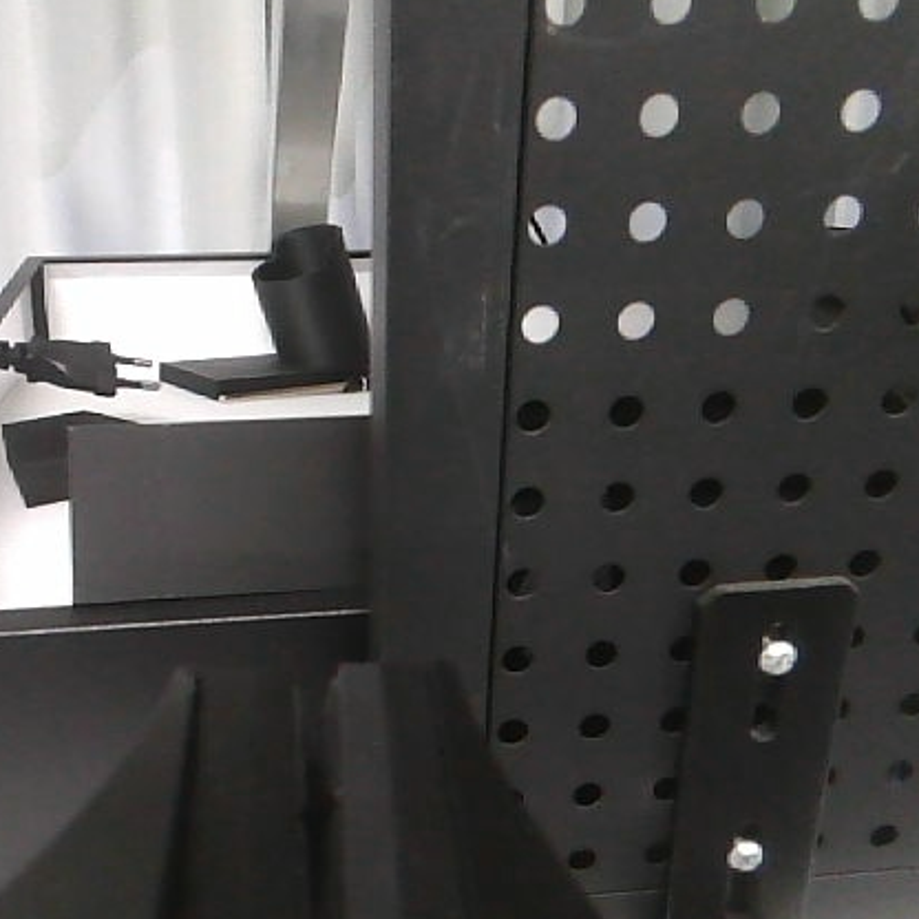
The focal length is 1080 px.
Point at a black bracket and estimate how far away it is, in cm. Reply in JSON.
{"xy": [763, 756], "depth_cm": 20.6}
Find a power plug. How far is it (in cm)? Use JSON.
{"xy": [71, 365], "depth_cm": 40.8}
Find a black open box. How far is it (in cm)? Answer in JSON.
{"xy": [49, 624], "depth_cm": 22.6}
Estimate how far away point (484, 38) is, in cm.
15.7
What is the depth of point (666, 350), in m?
0.178
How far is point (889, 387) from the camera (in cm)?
18.4
